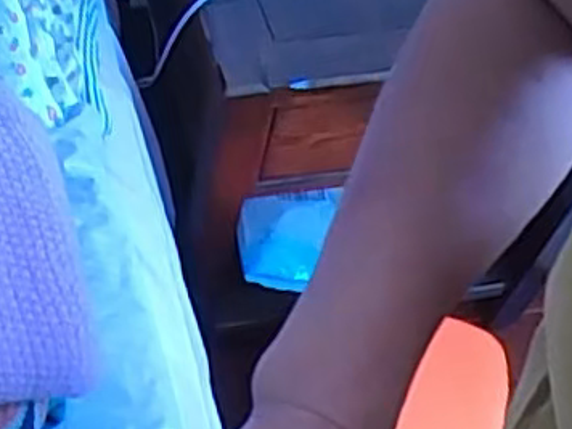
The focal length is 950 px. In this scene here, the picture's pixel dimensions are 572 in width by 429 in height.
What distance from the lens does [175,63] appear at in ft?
3.40

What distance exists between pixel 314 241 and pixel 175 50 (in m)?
0.42

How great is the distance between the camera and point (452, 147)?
0.37 m

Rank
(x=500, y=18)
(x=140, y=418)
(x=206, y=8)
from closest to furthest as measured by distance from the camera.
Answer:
(x=500, y=18) → (x=140, y=418) → (x=206, y=8)

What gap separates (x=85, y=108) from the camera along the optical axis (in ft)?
2.77

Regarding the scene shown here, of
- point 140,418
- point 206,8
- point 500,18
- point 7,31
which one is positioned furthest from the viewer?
point 206,8

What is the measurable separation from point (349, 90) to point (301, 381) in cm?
64.6

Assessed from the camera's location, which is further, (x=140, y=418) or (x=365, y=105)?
(x=365, y=105)

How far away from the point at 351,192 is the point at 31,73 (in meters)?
0.53

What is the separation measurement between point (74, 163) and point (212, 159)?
0.38 m

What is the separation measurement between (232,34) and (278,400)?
66.4cm

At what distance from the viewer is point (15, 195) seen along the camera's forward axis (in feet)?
1.94

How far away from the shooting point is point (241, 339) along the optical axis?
134.2cm

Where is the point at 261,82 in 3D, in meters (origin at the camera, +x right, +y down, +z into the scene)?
(-0.025, -0.129, 0.938)

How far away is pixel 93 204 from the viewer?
2.638 feet

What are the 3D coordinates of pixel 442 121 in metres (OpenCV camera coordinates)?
(0.059, -0.036, 0.375)

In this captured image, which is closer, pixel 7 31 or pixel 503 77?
pixel 503 77

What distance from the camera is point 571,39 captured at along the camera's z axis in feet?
1.20

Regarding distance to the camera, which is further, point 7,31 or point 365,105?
point 365,105

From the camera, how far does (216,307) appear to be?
1.32 m

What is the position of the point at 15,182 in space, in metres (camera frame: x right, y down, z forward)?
(-0.173, -0.021, 0.596)

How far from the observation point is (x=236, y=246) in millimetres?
1293

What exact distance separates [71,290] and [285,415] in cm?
27.4
